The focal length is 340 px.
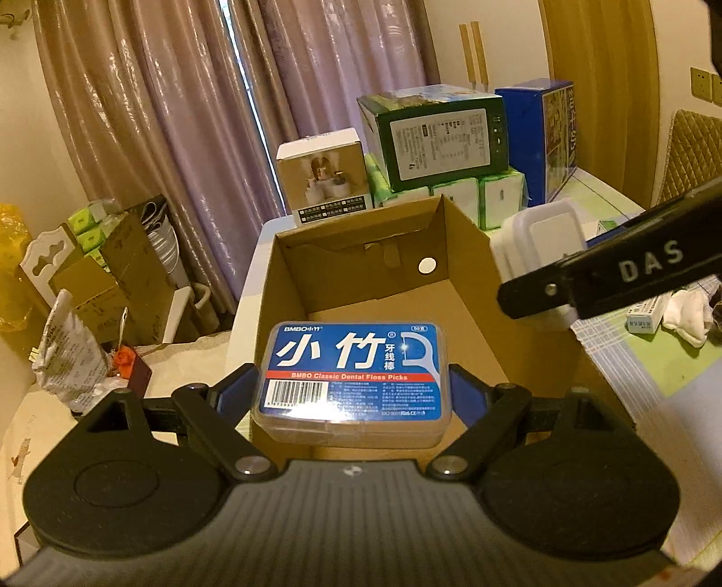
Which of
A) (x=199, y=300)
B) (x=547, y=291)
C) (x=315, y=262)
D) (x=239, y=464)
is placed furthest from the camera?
(x=199, y=300)

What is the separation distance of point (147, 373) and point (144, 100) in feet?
3.823

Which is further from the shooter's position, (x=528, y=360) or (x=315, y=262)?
(x=315, y=262)

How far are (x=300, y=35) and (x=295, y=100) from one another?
0.982 feet

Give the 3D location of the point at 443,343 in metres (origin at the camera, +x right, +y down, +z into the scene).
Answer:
(0.040, 0.025, 0.140)

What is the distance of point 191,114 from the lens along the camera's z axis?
1.237 metres

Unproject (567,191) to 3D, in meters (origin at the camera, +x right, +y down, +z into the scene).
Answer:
(0.461, -0.200, 0.593)

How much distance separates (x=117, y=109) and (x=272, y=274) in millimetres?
1557

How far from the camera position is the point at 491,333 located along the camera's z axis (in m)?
0.335

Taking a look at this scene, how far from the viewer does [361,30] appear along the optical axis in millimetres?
1142

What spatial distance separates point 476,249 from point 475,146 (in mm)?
227

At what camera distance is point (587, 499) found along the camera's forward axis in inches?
1.58

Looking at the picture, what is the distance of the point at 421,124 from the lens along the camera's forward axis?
437 millimetres

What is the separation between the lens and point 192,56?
3.560 feet

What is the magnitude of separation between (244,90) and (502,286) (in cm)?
144.2

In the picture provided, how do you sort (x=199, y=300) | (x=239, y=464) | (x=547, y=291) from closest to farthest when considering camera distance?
(x=239, y=464), (x=547, y=291), (x=199, y=300)

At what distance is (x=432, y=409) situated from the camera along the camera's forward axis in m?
0.118

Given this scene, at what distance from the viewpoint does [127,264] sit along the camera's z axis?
94.8cm

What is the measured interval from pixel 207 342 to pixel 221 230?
2.769ft

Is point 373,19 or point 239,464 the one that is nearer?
point 239,464

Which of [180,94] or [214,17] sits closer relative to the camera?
[214,17]

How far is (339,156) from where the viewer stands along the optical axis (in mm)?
486

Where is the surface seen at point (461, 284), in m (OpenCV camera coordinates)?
(0.137, -0.002, 0.404)
